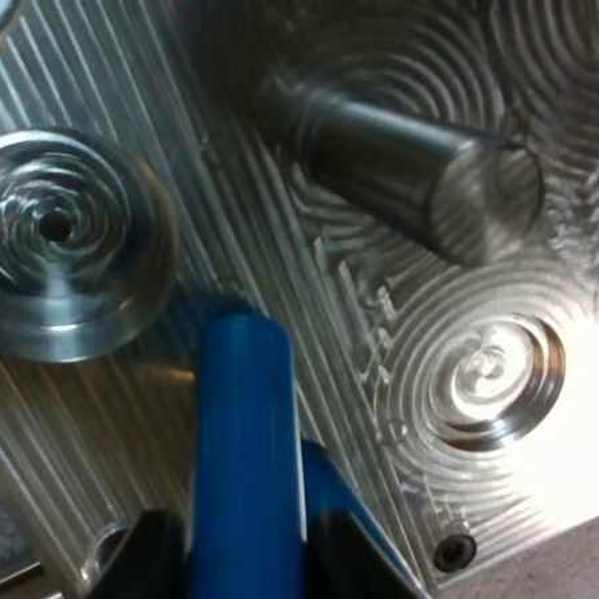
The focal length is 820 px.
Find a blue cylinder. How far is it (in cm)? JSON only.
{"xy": [246, 576], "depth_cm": 9.7}
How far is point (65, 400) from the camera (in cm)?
15.0
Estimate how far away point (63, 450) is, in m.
0.154
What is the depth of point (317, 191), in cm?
14.3
